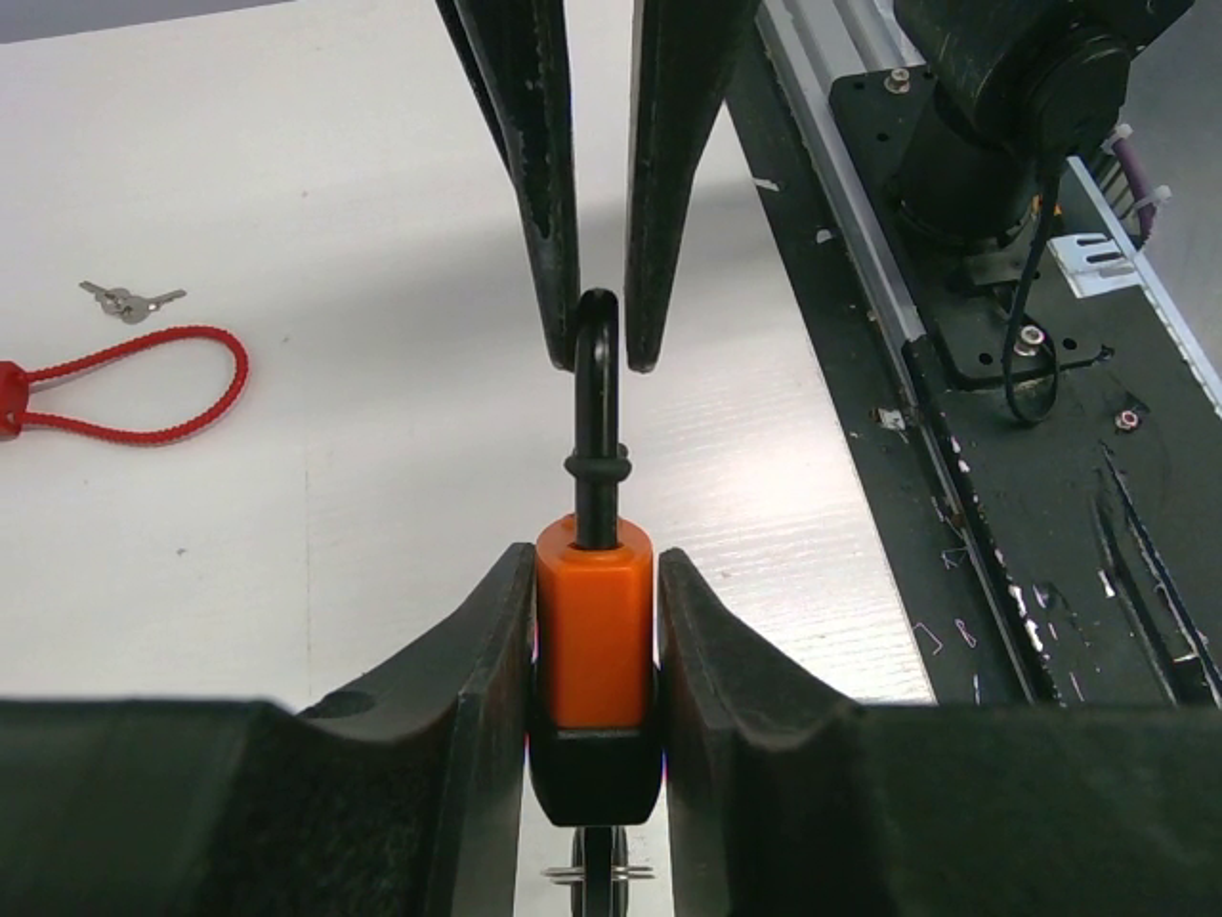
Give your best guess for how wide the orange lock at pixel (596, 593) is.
17 mm
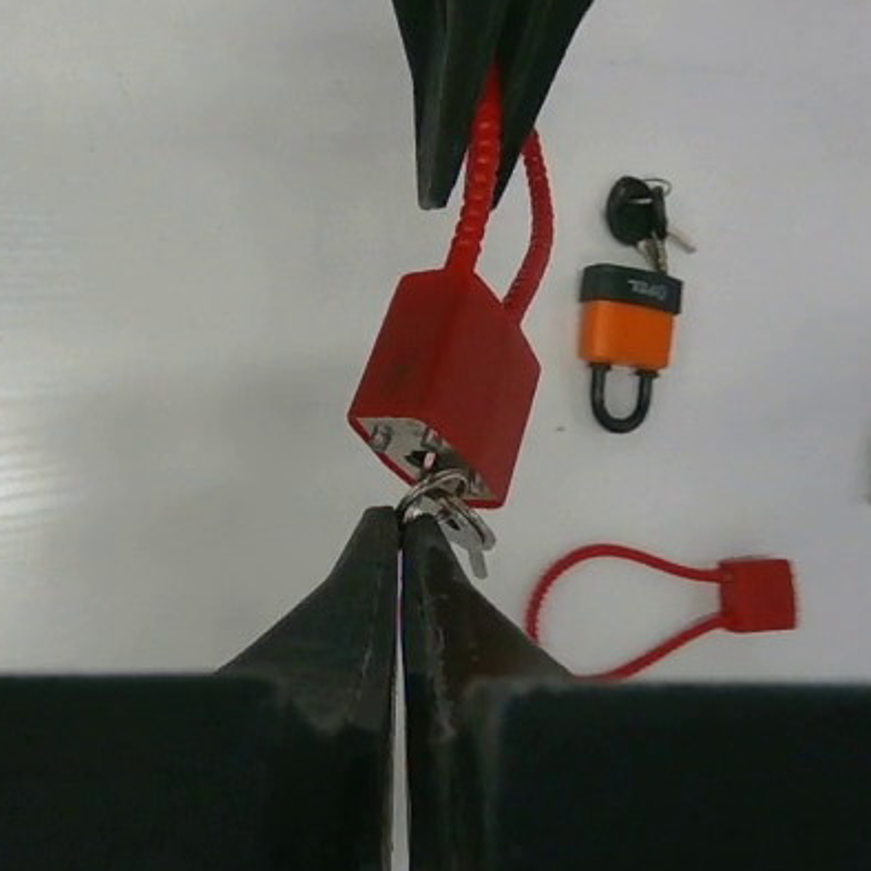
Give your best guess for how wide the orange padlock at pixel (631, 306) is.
43 mm
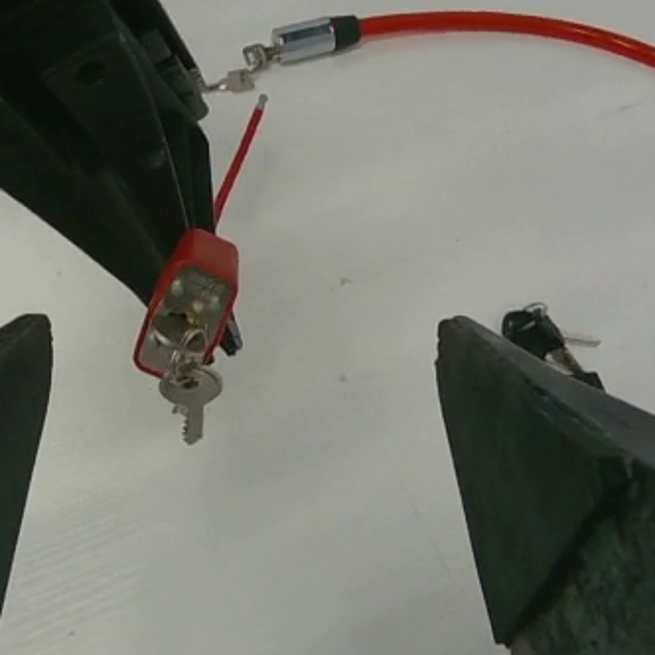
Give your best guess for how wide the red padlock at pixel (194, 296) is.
19 mm
